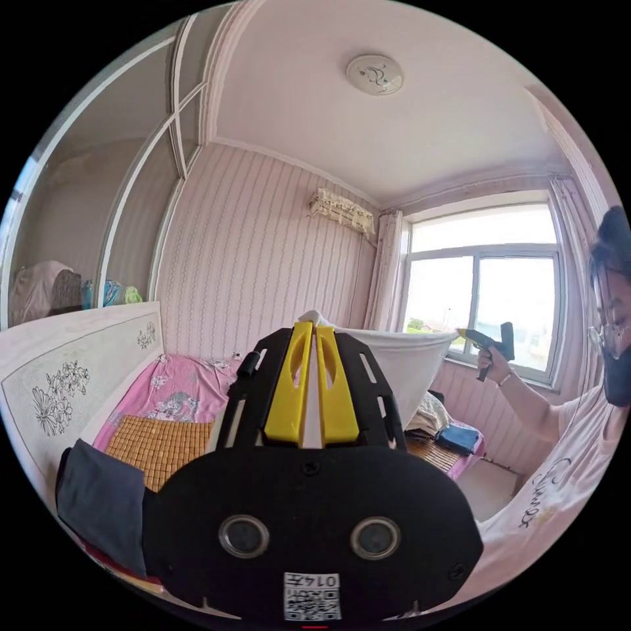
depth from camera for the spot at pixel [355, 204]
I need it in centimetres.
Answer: 250.4cm.
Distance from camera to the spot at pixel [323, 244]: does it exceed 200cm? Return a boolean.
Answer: True
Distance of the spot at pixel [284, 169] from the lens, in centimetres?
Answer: The spot at pixel [284, 169] sits about 207.0cm away.
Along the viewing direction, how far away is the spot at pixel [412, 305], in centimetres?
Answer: About 283.9cm.
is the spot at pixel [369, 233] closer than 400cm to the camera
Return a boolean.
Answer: True
